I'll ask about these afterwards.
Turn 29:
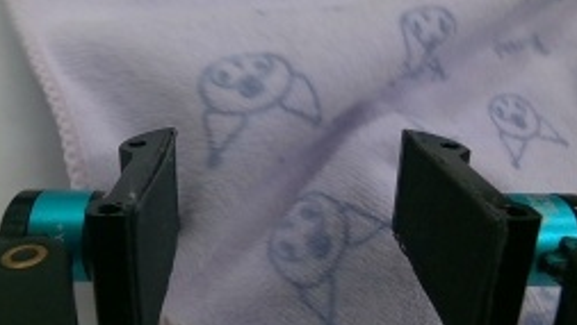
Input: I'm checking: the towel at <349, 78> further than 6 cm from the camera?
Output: Yes
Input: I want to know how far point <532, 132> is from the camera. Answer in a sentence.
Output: From where the picture was taken, point <532, 132> is about 18.3 cm away.
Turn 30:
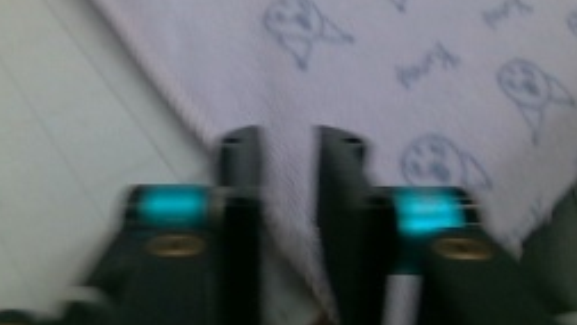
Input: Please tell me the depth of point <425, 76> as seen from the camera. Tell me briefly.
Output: The image puts point <425, 76> at a depth of 15.3 cm.
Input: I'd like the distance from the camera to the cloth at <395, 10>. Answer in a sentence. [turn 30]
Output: From where the picture was taken, the cloth at <395, 10> is about 17.1 cm away.
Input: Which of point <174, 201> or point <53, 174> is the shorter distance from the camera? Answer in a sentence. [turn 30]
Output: Weighing point <174, 201> against point <53, 174> for camera distance, the nearer is point <174, 201>.
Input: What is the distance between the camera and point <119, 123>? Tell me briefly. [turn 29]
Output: In camera coordinates, point <119, 123> has a depth of 10.4 cm.
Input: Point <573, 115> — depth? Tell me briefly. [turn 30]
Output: The range from the camera to point <573, 115> is 16.6 cm.
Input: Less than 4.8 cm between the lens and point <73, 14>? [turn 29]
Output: No
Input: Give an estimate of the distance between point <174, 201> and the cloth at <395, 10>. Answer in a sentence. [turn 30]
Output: As the crow flies, point <174, 201> to the cloth at <395, 10> is 12.4 cm.
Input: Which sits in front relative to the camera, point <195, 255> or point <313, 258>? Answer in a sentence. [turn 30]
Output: Out of point <195, 255> and point <313, 258>, closest to the camera is point <195, 255>.
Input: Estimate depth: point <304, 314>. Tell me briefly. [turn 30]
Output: The distance between the lens and point <304, 314> is 9.2 cm.
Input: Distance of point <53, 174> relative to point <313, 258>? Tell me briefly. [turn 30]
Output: The distance of point <313, 258> from point <53, 174> is about 6.2 cm.
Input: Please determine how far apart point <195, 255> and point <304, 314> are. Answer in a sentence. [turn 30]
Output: In the real scene, point <195, 255> and point <304, 314> are separated by 3.4 cm, point to point.
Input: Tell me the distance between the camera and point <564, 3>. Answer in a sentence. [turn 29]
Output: Seen from the camera, point <564, 3> lies at a depth of 21.9 cm.
